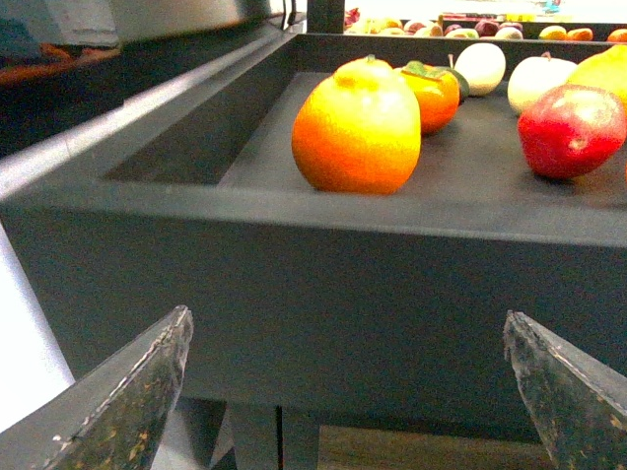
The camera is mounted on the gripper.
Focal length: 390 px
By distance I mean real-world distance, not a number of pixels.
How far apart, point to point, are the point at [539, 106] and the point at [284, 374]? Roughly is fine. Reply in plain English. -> Just about 295 mm.
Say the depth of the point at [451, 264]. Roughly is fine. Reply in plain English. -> Maybe 137 mm.
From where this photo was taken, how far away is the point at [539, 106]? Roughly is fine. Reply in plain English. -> Roughly 317 mm from the viewpoint.
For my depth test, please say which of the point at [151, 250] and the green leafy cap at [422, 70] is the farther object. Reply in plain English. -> The green leafy cap at [422, 70] is more distant.
